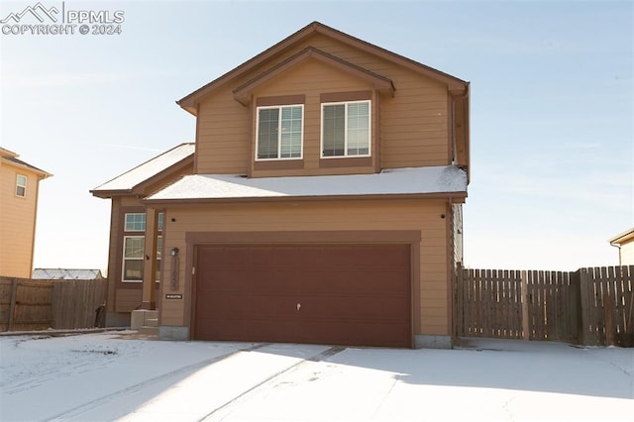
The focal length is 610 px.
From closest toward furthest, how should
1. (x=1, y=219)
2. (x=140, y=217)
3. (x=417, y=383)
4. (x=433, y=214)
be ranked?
(x=417, y=383)
(x=433, y=214)
(x=140, y=217)
(x=1, y=219)

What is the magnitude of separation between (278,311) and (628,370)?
759 cm

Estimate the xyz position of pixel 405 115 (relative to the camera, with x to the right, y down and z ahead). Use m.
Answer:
(2.22, -2.39, 15.27)

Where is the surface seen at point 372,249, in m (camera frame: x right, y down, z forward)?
(1.30, 0.89, 14.21)

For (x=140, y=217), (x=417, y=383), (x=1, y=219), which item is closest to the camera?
(x=417, y=383)

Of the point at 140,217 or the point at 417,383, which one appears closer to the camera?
the point at 417,383

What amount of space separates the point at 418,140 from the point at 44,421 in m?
10.9

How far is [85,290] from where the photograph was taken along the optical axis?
70.4 feet

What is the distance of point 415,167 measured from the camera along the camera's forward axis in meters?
15.0

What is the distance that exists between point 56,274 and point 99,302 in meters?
43.8

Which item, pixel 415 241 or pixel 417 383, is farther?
pixel 415 241

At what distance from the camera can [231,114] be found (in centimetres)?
1659

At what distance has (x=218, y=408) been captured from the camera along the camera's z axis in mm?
7152

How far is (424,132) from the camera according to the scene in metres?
15.1

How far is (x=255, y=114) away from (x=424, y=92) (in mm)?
4405

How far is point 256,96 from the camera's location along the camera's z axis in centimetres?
1606

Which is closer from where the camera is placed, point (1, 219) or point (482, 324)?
point (482, 324)

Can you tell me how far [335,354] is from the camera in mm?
12227

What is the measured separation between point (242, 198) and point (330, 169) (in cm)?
241

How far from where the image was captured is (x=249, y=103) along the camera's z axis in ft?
53.3

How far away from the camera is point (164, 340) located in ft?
49.0

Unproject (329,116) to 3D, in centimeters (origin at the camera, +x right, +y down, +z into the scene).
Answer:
(32, -242, 1557)

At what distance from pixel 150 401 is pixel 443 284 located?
7742 mm
